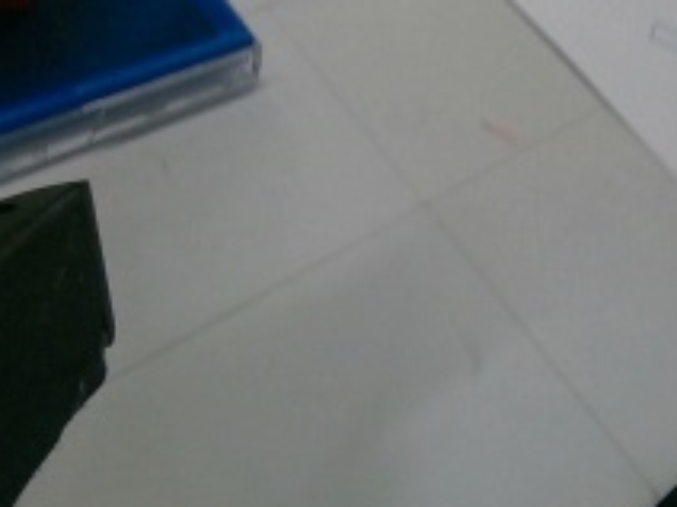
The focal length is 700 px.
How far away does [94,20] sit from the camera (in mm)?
211

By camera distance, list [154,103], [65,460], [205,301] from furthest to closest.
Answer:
1. [154,103]
2. [205,301]
3. [65,460]

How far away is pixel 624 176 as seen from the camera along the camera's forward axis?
230 mm

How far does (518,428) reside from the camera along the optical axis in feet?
0.60

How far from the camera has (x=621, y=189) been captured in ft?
0.74

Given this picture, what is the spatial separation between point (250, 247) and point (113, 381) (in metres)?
0.05

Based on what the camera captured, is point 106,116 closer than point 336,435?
No

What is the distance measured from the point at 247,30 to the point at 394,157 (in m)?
0.06

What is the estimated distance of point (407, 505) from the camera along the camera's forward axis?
17.1cm

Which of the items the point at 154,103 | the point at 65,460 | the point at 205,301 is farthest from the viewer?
the point at 154,103

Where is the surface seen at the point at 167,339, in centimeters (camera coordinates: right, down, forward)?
(-4.3, 2.2, 18.3)

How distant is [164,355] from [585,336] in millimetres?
119

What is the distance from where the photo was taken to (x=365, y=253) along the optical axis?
0.20 metres

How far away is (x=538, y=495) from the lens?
0.577ft

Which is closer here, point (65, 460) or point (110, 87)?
point (65, 460)

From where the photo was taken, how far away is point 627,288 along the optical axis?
0.21 meters

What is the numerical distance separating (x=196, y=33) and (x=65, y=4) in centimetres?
3.8

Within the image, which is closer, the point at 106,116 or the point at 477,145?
the point at 106,116

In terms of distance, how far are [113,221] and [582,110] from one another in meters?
0.16

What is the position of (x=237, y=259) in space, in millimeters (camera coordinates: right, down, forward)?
(-27, 2, 196)

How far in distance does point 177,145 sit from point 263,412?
86 mm

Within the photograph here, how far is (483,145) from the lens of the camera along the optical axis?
22.8cm

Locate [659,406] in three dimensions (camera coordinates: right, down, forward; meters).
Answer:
(0.093, 0.045, 0.193)
